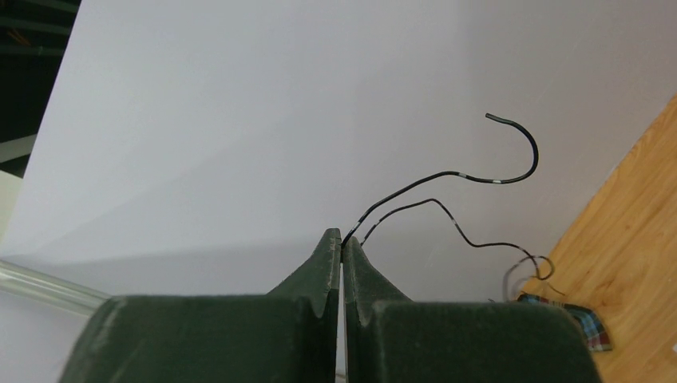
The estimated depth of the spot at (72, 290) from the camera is 60.1 centimeters.
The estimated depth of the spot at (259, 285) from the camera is 67.4 centimeters.
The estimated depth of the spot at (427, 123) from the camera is 60.2 centimeters.
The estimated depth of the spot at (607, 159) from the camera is 67.0 centimeters.
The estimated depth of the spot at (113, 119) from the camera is 53.1 centimeters.
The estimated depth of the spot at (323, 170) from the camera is 60.8 centimeters.
